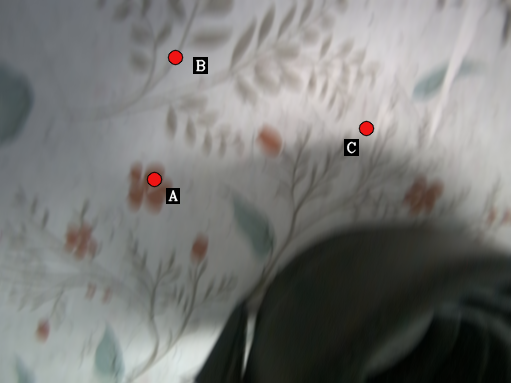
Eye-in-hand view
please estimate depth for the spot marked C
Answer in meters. 0.073 metres.
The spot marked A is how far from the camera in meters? 0.083 metres.
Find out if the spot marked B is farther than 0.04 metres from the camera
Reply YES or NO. YES.
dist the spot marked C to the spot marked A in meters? 0.079 metres.
